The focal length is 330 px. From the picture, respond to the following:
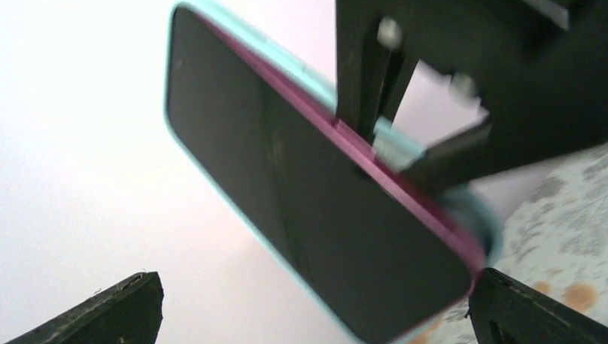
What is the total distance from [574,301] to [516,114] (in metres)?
0.41

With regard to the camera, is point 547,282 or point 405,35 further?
point 547,282

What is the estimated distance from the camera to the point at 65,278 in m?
0.38

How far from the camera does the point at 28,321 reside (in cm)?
37.9

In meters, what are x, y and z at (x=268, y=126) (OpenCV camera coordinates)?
(-0.013, -0.016, 0.116)

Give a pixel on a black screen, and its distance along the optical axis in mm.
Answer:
(304, 217), 122 mm

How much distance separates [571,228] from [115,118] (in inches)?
22.61

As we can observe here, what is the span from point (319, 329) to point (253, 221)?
374 mm

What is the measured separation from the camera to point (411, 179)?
0.09m

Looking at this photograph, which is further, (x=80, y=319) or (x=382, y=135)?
(x=382, y=135)

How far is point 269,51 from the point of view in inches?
4.46

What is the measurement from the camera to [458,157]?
0.251 ft

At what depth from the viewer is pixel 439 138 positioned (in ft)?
1.52

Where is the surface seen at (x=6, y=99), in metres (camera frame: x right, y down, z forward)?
(-0.314, -0.076, 0.344)

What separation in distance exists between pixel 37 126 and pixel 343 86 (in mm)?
400

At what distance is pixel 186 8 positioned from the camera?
0.12 metres

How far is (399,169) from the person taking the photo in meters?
0.10
